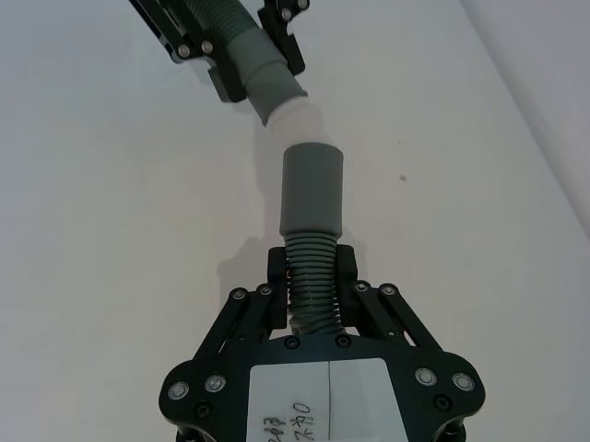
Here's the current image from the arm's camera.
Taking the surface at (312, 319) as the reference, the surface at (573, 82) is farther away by 189mm.
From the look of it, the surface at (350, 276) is 155mm from the camera.
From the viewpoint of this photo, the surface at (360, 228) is 268mm away.
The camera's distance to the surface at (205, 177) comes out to 246mm.
